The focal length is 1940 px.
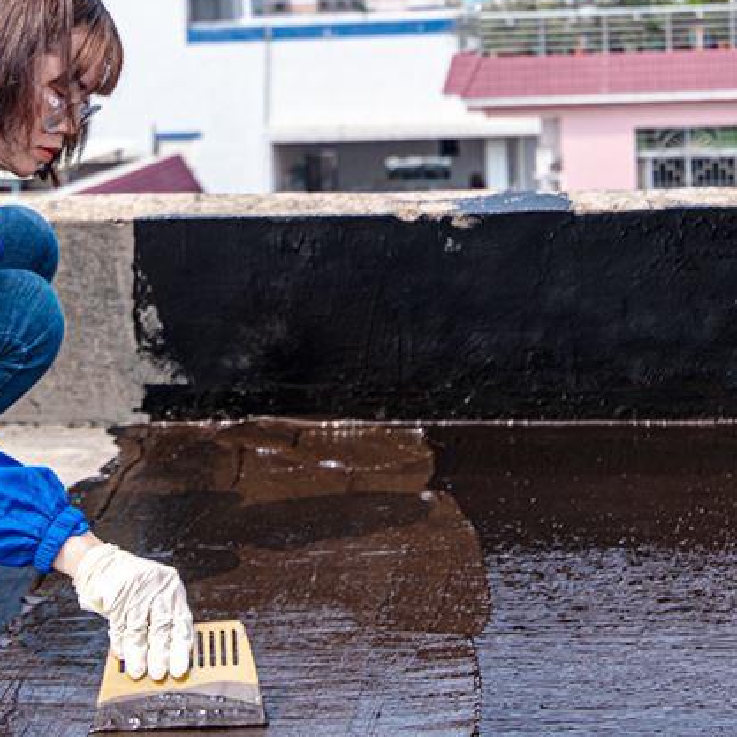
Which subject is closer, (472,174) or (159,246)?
(159,246)

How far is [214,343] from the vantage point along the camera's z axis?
414cm

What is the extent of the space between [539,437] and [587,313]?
29 cm

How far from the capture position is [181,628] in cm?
239

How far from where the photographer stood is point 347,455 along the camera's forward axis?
12.7 ft

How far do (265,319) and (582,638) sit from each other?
1570 mm

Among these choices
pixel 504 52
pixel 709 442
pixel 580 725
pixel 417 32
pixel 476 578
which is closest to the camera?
pixel 580 725

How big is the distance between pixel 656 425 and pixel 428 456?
21.5 inches

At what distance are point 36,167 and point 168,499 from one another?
1053 millimetres

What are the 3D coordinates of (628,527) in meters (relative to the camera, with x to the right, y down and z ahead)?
(0.44, 0.27, 3.29)

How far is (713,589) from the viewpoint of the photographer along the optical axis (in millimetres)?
2918

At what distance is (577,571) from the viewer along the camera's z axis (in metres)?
3.05

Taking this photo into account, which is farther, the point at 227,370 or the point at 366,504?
the point at 227,370

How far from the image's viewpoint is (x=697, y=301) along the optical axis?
404cm

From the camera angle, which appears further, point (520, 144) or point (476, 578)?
point (520, 144)

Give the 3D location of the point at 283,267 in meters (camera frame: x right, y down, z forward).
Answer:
(-0.18, -0.21, 4.10)

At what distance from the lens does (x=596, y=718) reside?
2395 mm

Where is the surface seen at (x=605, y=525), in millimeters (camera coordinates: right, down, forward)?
(407, 270, 3305)

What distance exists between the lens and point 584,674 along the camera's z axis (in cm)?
257

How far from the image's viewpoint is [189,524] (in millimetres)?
3397

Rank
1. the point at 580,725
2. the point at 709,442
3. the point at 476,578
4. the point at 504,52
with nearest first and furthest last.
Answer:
the point at 580,725
the point at 476,578
the point at 709,442
the point at 504,52

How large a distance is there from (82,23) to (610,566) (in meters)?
1.20

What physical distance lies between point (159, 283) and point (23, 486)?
1.83 metres
